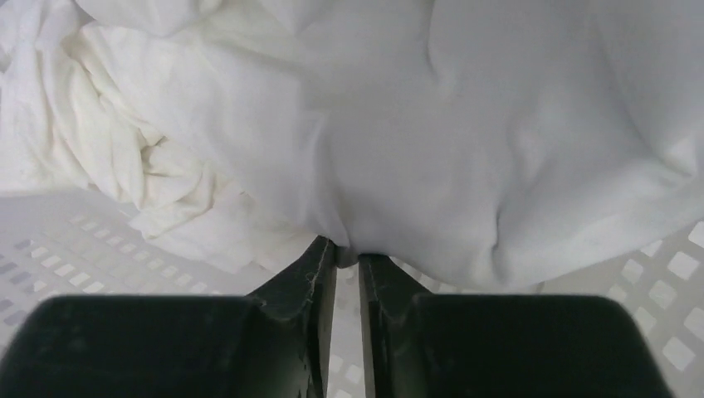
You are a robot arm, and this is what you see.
(1) Estimate the distance that separates point (46, 272) and point (348, 248).
1. 18 inches
2. 9 inches
3. 13 inches
4. 6 inches
Solution: 4. 6 inches
(2) Give the 3D distance separating point (216, 27) and point (21, 133).
1. 10 inches
2. 1 inch
3. 5 inches
4. 2 inches
Solution: 3. 5 inches
(3) Say how much deeper point (46, 272) sits than point (373, 250).
1. 2 inches
2. 5 inches
3. 3 inches
Solution: 1. 2 inches
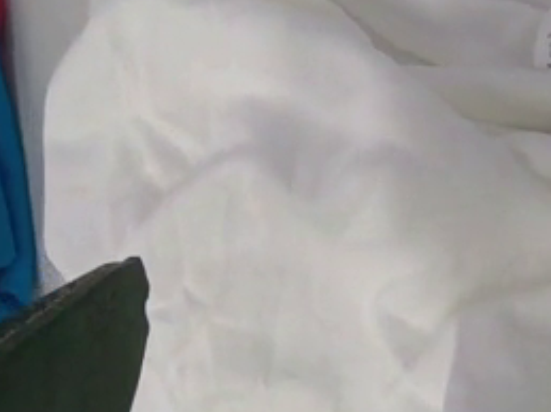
(4) Estimate the distance that separates point (524, 249) and point (254, 173).
1. 3 inches
2. 6 inches
Solution: 1. 3 inches
(5) Give the 3D distance separating point (371, 73) and point (505, 355).
1. 4 inches
2. 3 inches
Solution: 2. 3 inches
